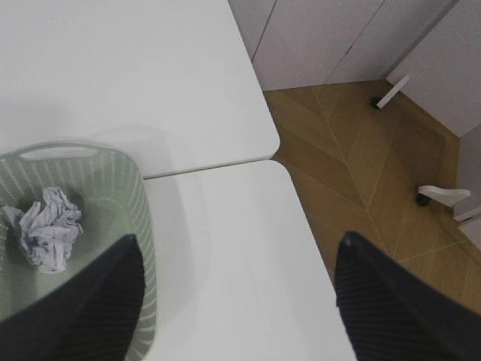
Operator: Suppose a robot must pull the paper located at [49, 231], not push it, so it ends up further off-centre in the image. Which side of the paper located at [49, 231] should the gripper hold, right or left?
Robot: Left.
Operator: Looking at this photo's reflection in a mirror, which side of the picture is the paper located at [49, 231] on, right or left?
Robot: Right.
Operator: To slide the basket located at [99, 178] away from the centre of the photo, which side of it should you push on, left or right?
Robot: Right.
Operator: After a horizontal flip (left swapped with right), which half of the image would the part of the basket located at [99, 178] be in, left or right?
Robot: Right.
